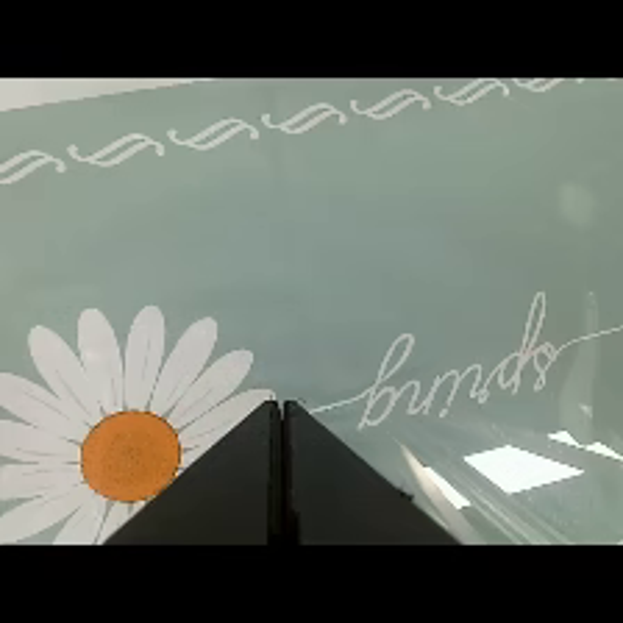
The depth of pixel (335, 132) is 25.8 centimetres.
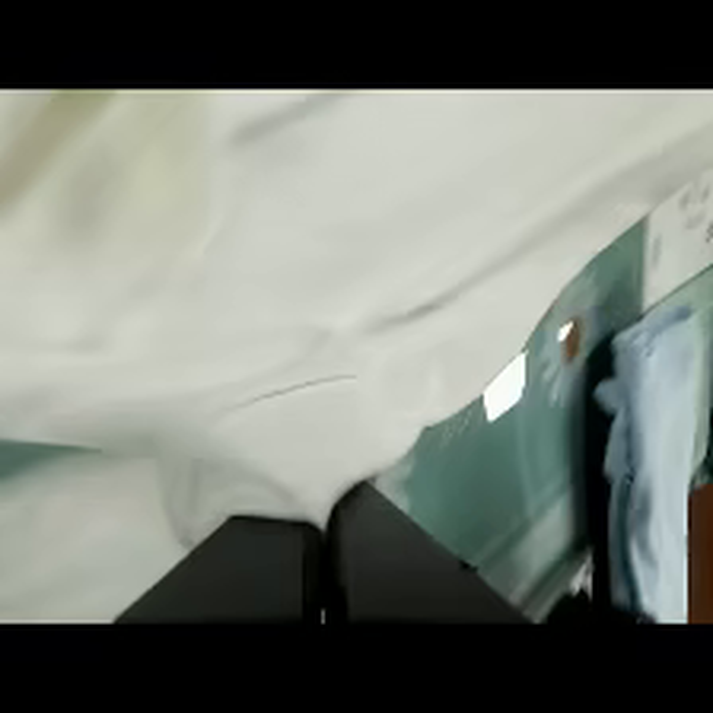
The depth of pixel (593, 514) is 74.4 centimetres.
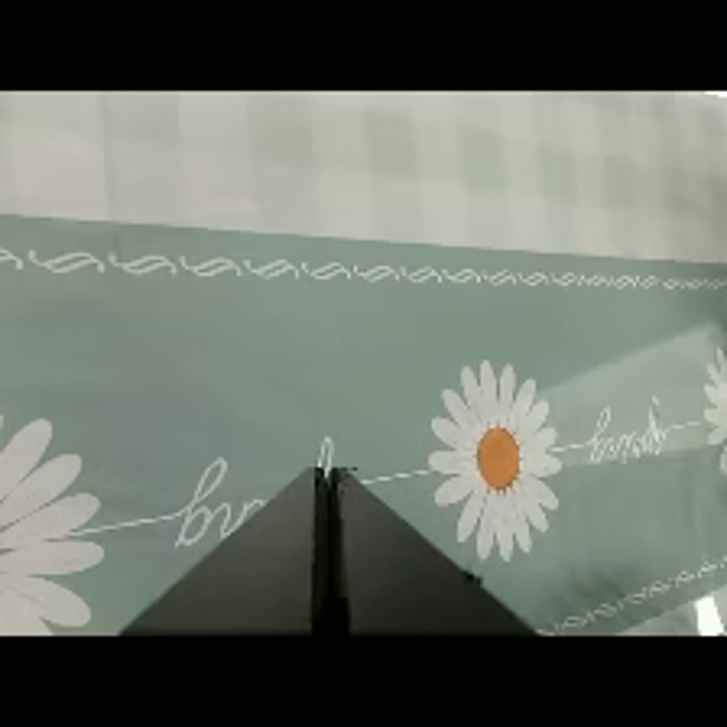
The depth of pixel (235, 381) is 37.5 centimetres.
